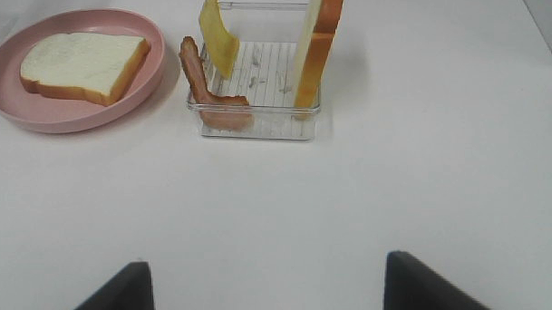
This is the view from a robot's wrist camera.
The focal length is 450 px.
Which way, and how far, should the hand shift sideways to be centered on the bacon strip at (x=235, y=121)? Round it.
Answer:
About 2 centimetres left.
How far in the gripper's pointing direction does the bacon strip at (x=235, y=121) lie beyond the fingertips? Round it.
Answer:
Approximately 35 centimetres.
